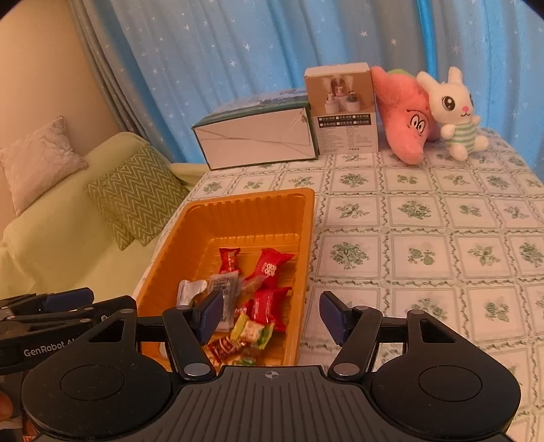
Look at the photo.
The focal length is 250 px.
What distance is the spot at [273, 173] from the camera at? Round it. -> Approx. 0.54 m.
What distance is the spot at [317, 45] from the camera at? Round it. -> Approx. 0.61 m.
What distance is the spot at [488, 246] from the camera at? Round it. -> Approx. 0.27 m.
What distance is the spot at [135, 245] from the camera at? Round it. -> Approx. 1.09 m.
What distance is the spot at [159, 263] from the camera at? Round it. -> Approx. 0.33 m.
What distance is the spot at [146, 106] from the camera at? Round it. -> Approx. 1.12 m.
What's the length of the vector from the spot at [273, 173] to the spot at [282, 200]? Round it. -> Approx. 0.19 m.
